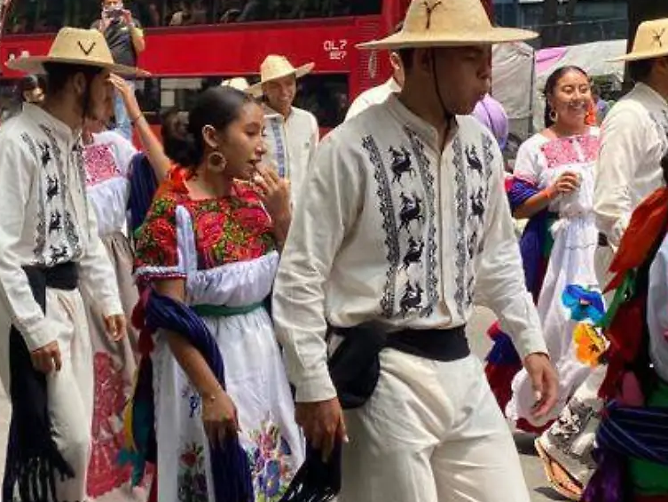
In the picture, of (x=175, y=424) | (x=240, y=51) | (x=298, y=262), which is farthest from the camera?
(x=240, y=51)

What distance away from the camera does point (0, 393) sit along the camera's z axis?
852 centimetres

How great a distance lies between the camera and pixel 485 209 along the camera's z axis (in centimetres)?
384

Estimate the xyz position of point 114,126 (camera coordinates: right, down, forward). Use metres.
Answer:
(-1.34, -0.76, 9.27)

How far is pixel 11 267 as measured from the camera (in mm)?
4777

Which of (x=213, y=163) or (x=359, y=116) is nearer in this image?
(x=359, y=116)

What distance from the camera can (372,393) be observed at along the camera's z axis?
3.57 m

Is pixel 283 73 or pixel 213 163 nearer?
pixel 213 163

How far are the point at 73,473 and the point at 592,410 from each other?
2.38 m

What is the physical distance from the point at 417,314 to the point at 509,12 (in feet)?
167

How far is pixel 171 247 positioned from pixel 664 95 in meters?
2.48

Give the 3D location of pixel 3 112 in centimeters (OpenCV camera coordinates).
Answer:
(-533, -224, 2453)

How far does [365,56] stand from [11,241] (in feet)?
58.0

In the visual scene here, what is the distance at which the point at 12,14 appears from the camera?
30160 millimetres

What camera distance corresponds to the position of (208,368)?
13.8 ft

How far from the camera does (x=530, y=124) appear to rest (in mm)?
30738

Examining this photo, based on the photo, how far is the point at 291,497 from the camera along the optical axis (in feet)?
12.4

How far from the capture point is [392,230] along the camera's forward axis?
11.8 feet

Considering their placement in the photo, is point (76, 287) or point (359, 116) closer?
point (359, 116)

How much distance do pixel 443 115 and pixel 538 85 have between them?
28720mm

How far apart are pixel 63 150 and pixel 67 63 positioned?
289mm

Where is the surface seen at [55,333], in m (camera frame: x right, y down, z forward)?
(-0.87, 0.26, 4.79)

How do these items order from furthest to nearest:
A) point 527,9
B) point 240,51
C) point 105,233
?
point 527,9 > point 240,51 > point 105,233
